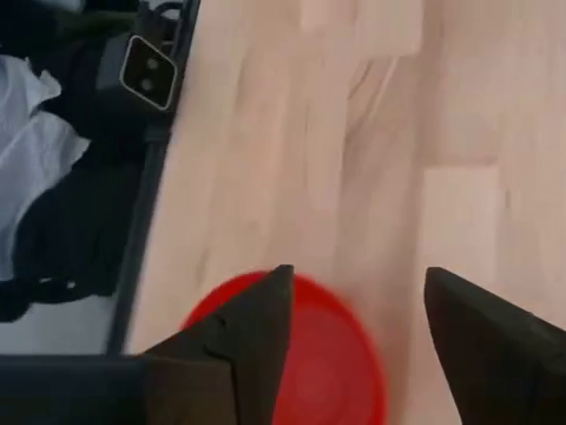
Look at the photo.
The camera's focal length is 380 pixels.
The sideways correction needed to align the end effector with the red bowl at pixel column 331, row 391 is 1.0 centimeters to the left.
The gripper's remaining advance to be level with the red bowl at pixel column 331, row 391 is 6.9 centimeters.
